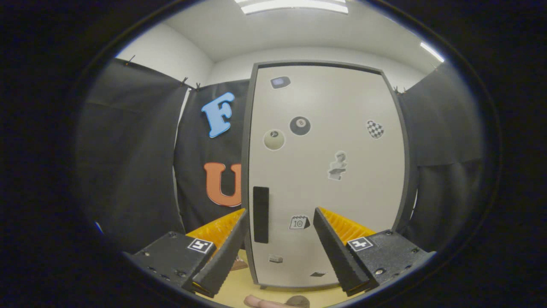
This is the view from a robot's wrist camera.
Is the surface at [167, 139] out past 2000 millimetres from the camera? No.
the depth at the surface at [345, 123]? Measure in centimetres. 25.1 centimetres.
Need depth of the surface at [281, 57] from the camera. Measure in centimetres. 134.7 centimetres.
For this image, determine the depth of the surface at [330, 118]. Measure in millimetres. 256 millimetres.
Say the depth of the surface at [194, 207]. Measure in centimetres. 82.2 centimetres.
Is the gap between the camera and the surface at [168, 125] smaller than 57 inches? Yes.
